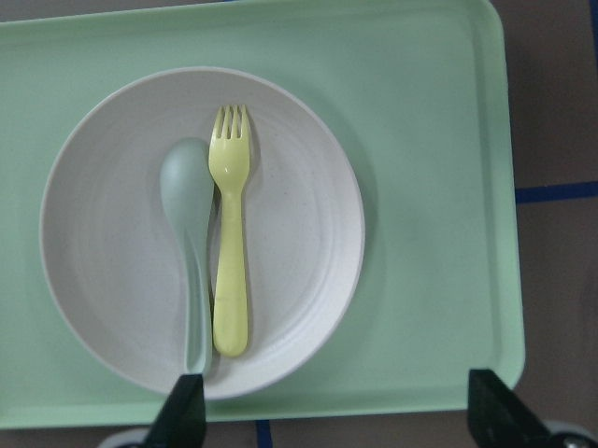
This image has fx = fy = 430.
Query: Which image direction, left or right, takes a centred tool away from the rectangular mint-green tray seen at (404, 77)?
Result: left
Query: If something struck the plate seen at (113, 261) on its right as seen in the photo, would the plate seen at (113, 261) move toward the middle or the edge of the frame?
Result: the edge
